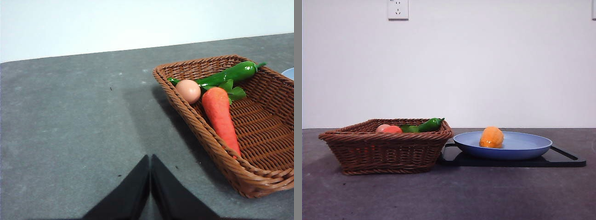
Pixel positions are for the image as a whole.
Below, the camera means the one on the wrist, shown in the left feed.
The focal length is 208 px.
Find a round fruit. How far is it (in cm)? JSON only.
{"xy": [188, 90], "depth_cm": 35.2}
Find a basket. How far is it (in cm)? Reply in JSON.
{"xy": [202, 130], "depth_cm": 23.4}
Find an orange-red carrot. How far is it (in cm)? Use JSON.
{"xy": [220, 115], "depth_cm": 29.4}
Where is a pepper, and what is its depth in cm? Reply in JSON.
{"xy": [234, 73], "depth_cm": 37.9}
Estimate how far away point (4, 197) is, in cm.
24.2
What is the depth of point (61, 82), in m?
0.50
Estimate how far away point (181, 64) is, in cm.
41.1
